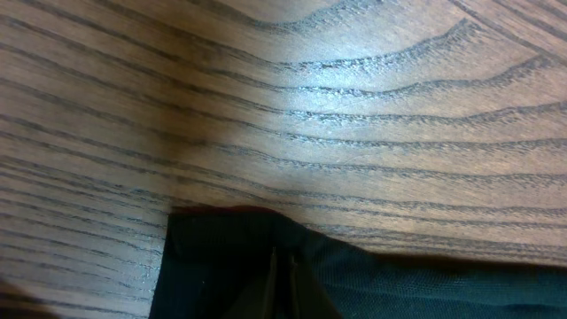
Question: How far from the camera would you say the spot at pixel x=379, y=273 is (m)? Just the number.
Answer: 0.108

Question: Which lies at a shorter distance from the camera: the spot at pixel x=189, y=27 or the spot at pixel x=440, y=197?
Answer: spot at pixel x=189, y=27

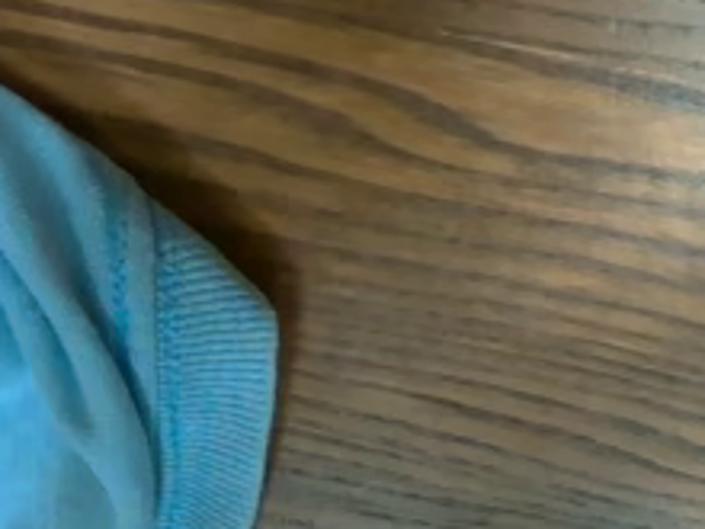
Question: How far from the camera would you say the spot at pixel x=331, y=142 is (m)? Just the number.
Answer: 0.168

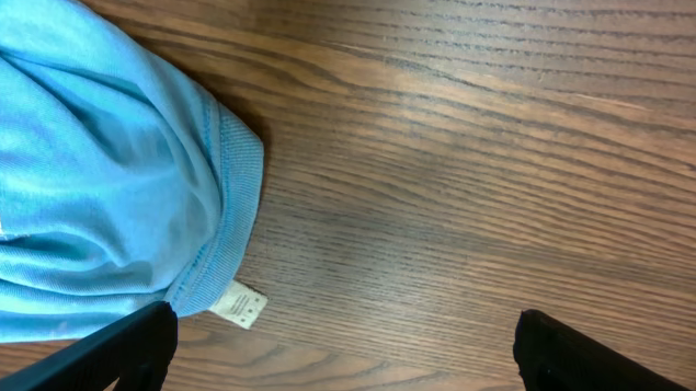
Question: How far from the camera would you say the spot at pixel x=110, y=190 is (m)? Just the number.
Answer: 0.169

